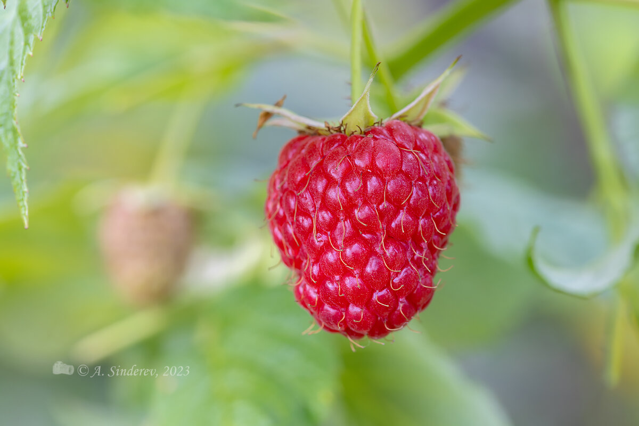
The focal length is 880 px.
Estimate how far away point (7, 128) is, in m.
0.078
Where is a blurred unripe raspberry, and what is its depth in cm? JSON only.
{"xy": [145, 243], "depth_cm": 12.4}
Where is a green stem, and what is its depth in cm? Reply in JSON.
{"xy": [177, 141], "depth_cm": 12.7}
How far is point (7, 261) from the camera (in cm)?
13.3
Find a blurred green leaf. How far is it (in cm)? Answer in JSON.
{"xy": [146, 64], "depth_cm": 12.9}
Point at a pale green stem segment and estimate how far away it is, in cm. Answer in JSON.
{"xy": [120, 335], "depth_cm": 12.7}
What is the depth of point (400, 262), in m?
0.083
